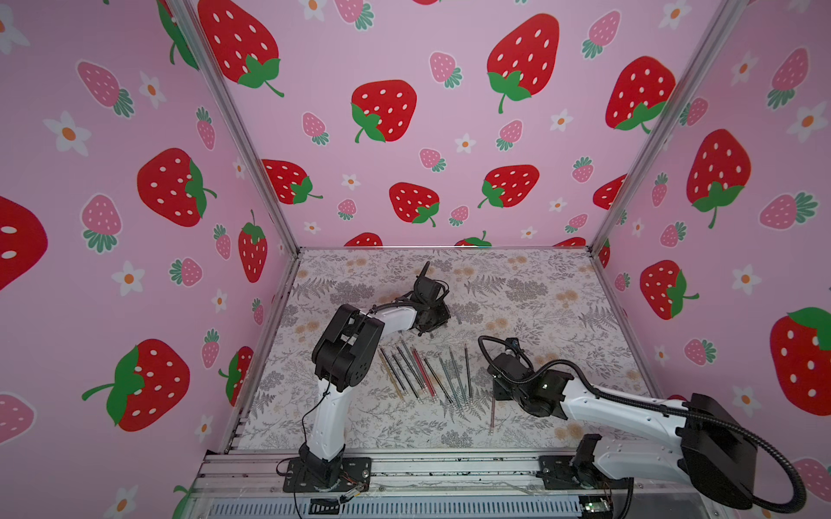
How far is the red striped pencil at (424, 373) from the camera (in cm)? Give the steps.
Edges: (413, 348), (436, 398)
True size ~ 16.3 cm
Size in the image = sqrt((436 - 413)**2 + (398 - 348)**2) = 55 px
Focal length ~ 320 px
Distance = focal length * true size / size in the image = 320 * 16.3 / 55 = 94.8 cm
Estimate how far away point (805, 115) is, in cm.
56.3
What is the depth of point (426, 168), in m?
1.017
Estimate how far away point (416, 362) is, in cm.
93.9
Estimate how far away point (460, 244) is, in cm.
126.7
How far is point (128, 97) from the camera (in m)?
0.585
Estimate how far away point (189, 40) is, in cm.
72.3
